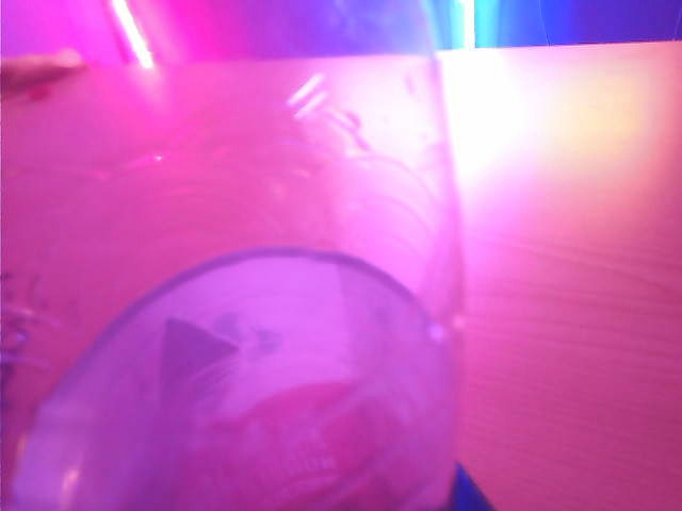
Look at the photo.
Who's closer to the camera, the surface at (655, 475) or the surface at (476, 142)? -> Looks like the surface at (655, 475).
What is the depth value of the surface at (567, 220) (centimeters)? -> Roughly 29.6 cm from the viewpoint.
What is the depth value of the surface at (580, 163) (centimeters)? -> Depth: 34.4 cm.
